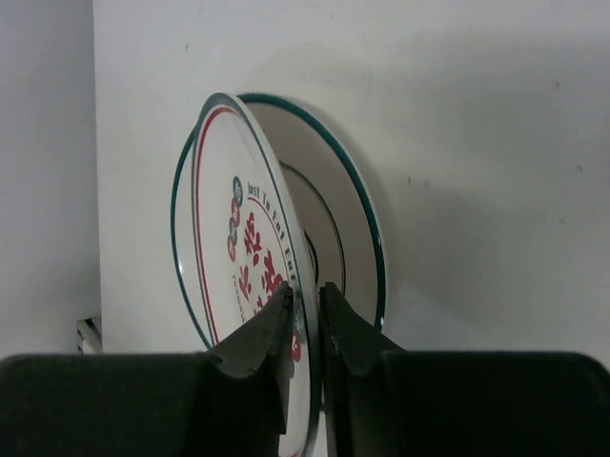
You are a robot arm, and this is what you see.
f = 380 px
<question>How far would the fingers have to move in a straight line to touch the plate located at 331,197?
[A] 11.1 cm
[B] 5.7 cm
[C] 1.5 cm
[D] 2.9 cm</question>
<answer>B</answer>
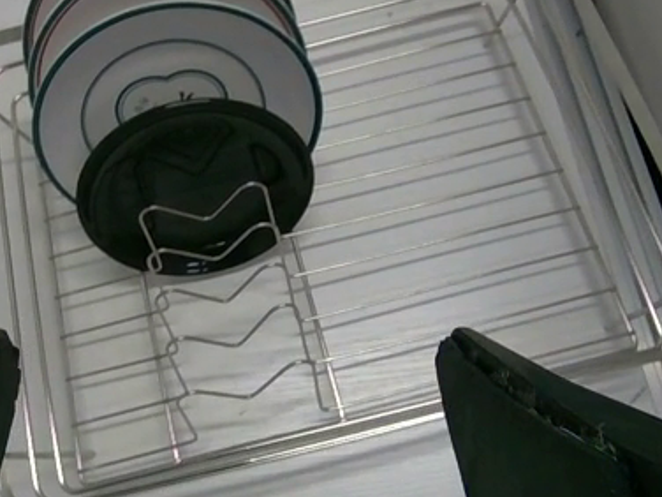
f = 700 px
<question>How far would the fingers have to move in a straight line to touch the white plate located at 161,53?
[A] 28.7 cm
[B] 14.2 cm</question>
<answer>A</answer>
